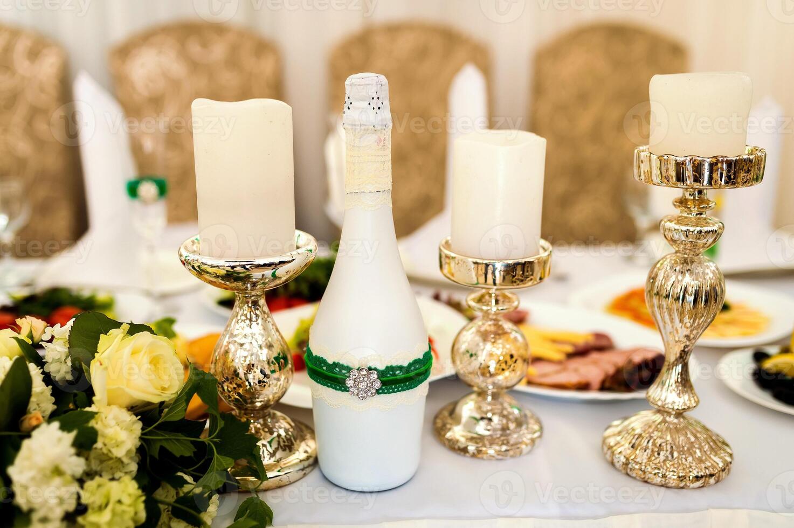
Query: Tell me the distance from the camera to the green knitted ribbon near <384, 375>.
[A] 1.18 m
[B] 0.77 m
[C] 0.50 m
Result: [B] 0.77 m
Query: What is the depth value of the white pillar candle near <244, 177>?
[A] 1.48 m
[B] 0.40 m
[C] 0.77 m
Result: [C] 0.77 m
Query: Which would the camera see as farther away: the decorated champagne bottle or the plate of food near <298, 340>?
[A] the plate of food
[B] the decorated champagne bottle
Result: [A] the plate of food
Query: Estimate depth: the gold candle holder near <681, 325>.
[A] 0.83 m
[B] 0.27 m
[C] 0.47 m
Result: [A] 0.83 m
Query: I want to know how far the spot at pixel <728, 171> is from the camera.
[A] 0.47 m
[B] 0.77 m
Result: [B] 0.77 m
